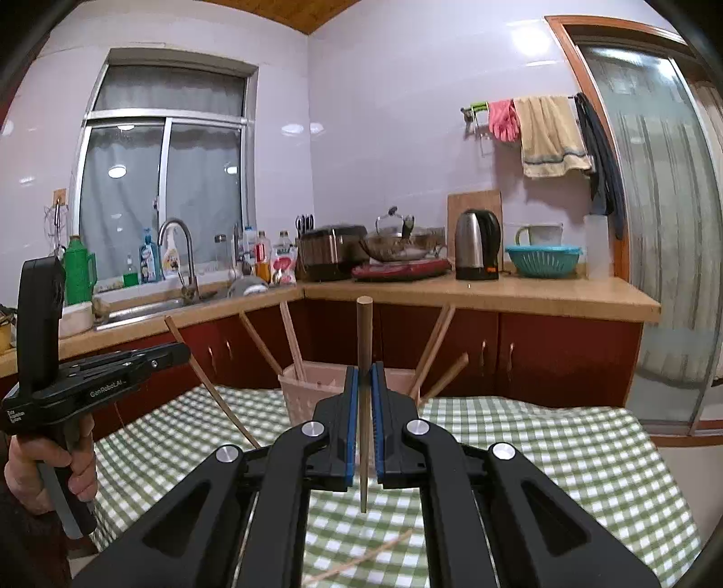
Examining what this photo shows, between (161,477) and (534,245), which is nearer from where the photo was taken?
(161,477)

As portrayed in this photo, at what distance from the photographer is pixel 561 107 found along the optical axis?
2.190 ft

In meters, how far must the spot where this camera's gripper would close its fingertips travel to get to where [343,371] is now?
0.265

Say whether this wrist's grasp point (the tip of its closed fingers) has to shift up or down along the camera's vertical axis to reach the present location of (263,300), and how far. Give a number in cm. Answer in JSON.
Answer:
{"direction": "up", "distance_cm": 5.3}

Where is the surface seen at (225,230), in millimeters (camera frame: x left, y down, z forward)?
(856, -462, 1523)

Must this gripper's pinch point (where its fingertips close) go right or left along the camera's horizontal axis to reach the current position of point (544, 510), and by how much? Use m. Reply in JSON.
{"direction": "right", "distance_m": 0.042}

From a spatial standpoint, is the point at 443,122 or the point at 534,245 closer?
the point at 534,245

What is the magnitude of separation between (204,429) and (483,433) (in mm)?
526

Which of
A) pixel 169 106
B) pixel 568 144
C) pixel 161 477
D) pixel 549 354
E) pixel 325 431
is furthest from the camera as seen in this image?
pixel 169 106

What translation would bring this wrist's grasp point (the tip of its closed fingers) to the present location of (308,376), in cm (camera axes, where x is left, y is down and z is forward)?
(8.5, 7.1, 27.4)

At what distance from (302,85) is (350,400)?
2303 millimetres

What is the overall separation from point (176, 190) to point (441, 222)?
1496 millimetres

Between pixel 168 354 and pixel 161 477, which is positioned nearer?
pixel 168 354

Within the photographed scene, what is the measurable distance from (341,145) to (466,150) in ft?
2.690

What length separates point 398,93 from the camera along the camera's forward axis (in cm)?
120.2

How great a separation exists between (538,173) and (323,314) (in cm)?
101.7

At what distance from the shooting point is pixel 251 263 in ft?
4.373

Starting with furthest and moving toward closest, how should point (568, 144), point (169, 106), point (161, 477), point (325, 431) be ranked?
point (169, 106), point (568, 144), point (161, 477), point (325, 431)

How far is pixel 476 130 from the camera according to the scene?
1.013 m

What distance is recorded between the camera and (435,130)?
113.8 centimetres

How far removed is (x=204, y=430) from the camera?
44.3 centimetres

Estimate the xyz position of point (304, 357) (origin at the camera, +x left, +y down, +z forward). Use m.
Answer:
(0.239, 0.209, 1.091)

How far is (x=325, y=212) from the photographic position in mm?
1729

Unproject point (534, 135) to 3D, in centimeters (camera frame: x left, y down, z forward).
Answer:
(-67.6, -67.0, 79.0)

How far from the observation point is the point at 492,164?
1.016 metres

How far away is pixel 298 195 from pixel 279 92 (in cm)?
82.0

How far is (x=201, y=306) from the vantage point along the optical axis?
770 millimetres
